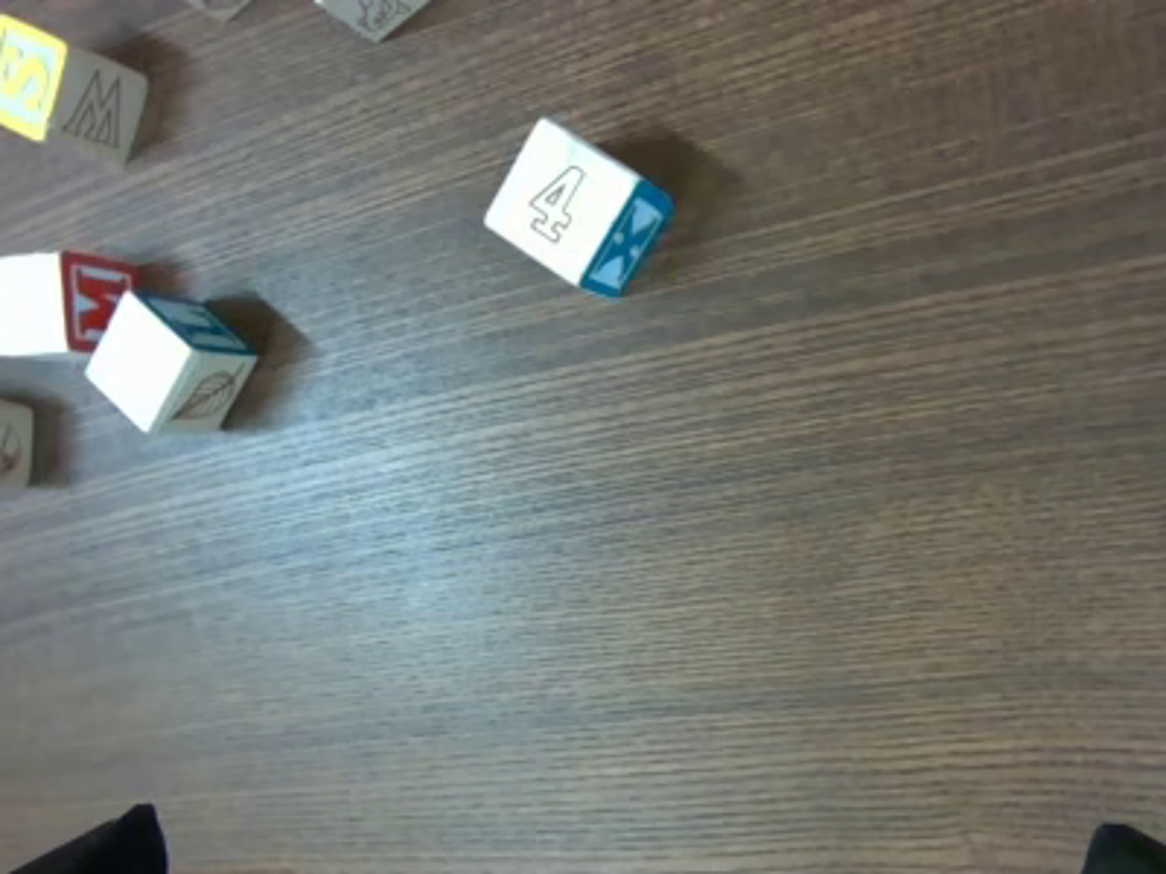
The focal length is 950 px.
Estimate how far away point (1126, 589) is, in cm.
22.3
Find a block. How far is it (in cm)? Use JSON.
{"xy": [581, 214], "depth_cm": 22.6}
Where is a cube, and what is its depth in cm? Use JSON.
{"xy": [173, 362], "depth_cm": 26.9}
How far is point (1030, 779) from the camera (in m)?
0.234
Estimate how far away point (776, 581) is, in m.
0.250
